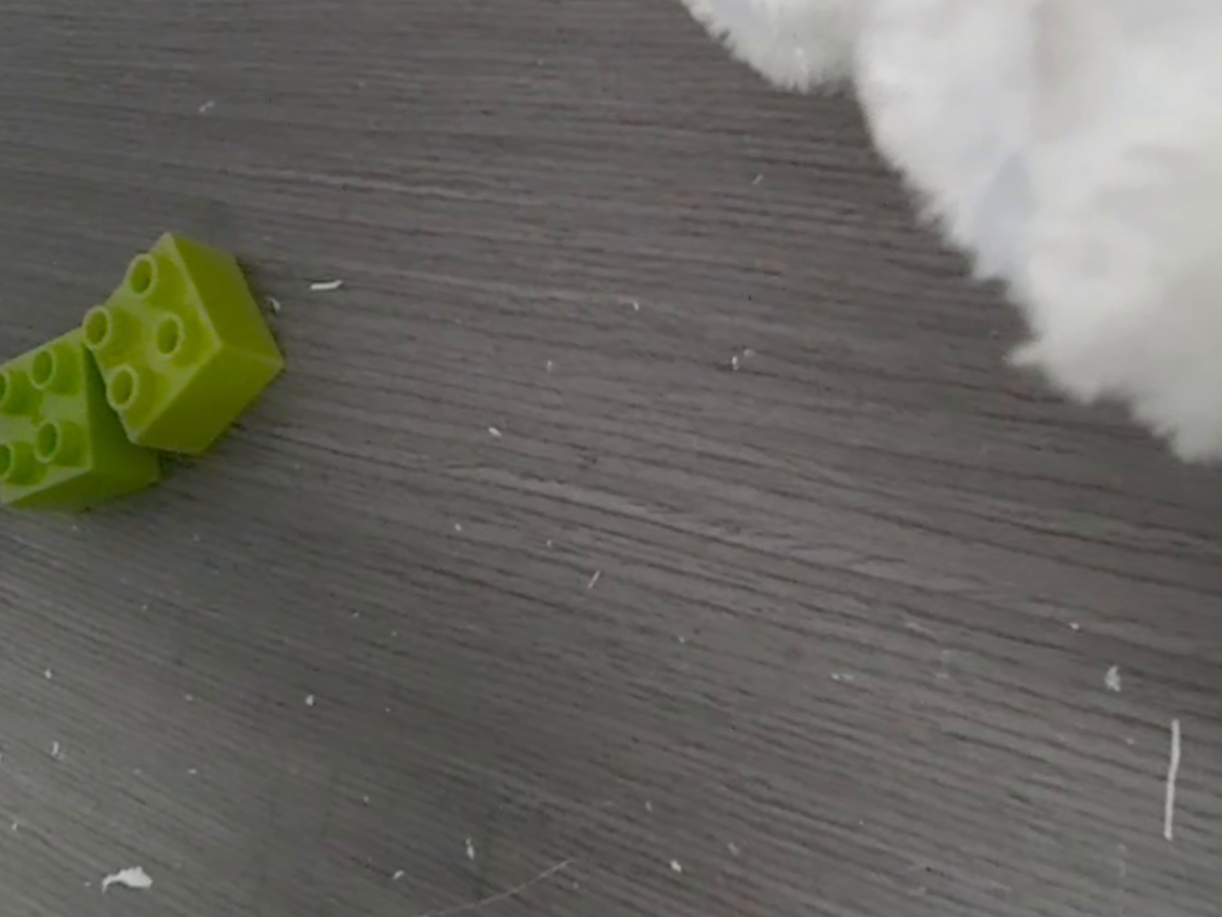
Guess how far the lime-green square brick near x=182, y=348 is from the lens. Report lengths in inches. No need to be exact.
~10 inches

